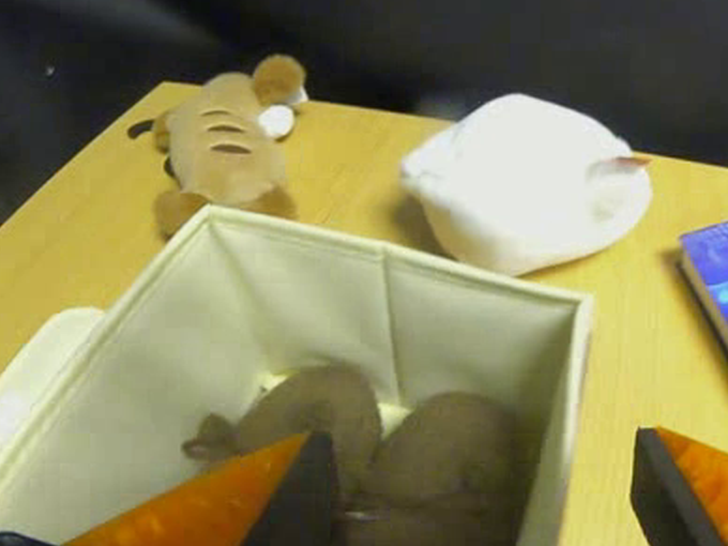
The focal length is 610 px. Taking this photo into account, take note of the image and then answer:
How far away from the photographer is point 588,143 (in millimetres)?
407

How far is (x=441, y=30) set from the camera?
2.024ft

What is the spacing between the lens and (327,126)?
2.112 ft

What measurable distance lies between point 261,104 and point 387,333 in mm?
384

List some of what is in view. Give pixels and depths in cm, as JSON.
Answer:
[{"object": "white crumpled cloth", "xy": [528, 181], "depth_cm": 40.1}, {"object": "brown plush toy", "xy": [226, 141], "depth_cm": 52.5}, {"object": "cream fabric storage box", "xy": [483, 310], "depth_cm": 27.7}]

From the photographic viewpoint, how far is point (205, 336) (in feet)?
1.06

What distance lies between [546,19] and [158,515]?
62.6 centimetres

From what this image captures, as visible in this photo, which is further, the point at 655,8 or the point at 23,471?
the point at 655,8

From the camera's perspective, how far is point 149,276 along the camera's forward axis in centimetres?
27.2

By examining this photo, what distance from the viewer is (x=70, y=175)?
617 mm

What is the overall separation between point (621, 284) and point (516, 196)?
0.463 ft

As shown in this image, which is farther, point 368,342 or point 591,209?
point 591,209

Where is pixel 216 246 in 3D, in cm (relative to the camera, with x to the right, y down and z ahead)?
(-7.6, -1.4, 31.0)

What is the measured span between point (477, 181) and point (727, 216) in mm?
285

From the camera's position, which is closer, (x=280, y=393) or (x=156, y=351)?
(x=156, y=351)

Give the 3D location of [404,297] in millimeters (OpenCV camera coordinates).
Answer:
(19, 14, 296)

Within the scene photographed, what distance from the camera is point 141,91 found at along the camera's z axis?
0.80m

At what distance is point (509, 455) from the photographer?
0.31 metres
